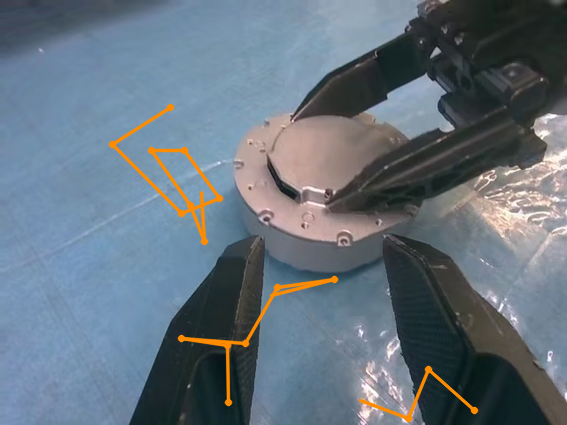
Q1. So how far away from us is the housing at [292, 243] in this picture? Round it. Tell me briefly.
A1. Looks like 0.15 meters.

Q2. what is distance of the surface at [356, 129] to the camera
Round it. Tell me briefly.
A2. The camera is 0.17 meters from the surface at [356, 129].

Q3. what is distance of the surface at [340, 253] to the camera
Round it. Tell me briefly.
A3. I'd say 0.15 meters.

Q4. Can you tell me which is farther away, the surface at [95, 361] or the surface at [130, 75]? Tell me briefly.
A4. It's the surface at [130, 75].

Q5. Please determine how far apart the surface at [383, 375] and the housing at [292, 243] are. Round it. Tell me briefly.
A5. Looks like 0.07 meters.

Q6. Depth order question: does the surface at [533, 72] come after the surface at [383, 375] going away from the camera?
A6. no

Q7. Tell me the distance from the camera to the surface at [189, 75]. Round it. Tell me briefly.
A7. Depth: 0.29 meters.

